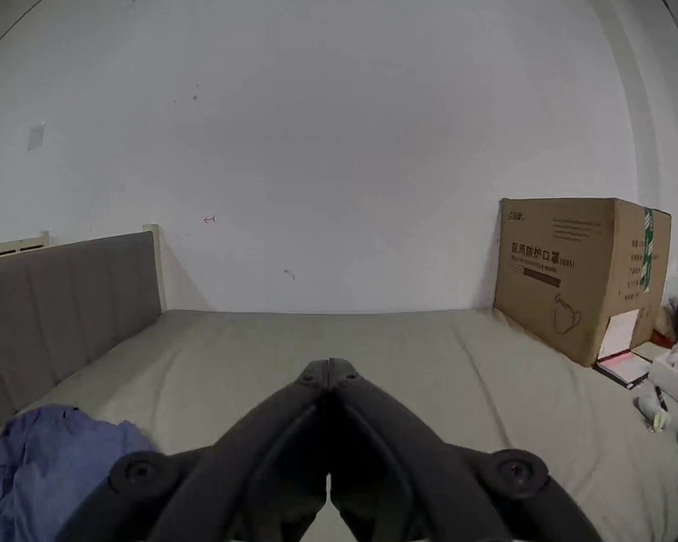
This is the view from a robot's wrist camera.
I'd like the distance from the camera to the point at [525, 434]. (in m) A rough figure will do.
The point at [525, 434] is at a depth of 0.40 m.
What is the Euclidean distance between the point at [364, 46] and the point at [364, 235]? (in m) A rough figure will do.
The straight-line distance between the point at [364, 46] and the point at [364, 235] is 0.83 m.
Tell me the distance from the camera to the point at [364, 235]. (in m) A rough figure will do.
The point at [364, 235] appears at a camera distance of 1.07 m.
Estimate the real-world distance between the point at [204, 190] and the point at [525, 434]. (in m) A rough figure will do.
The point at [204, 190] and the point at [525, 434] sit about 1.28 m from each other.
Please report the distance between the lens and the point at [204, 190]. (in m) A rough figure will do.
The distance between the lens and the point at [204, 190] is 0.99 m.
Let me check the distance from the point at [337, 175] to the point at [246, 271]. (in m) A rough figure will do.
The distance from the point at [337, 175] to the point at [246, 271] is 0.54 m.
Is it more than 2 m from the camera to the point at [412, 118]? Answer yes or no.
no
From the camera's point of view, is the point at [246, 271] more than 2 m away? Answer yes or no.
no
